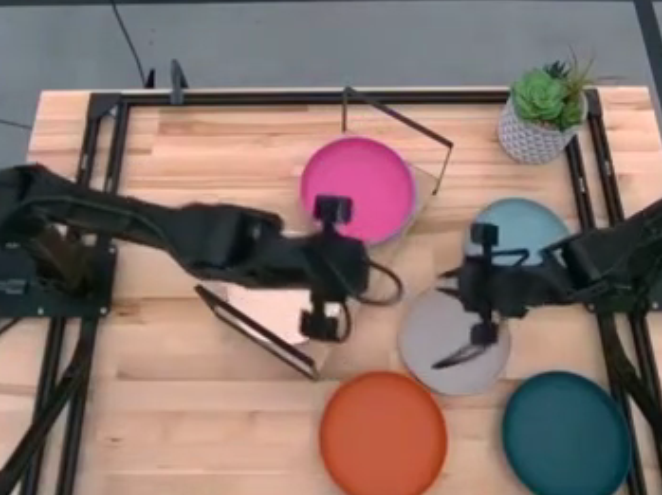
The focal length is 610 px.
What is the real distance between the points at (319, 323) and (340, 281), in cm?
7.5
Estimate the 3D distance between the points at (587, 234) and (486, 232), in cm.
15.3
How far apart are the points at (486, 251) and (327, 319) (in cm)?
30.5
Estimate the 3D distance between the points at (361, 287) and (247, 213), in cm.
15.7
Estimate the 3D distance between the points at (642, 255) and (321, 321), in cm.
49.0
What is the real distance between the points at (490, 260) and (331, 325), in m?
0.301
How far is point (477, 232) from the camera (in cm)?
90.3
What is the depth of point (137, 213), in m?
0.636
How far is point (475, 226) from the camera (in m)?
0.907
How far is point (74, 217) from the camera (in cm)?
62.4
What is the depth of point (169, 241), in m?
0.626
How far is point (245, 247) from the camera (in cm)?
67.8
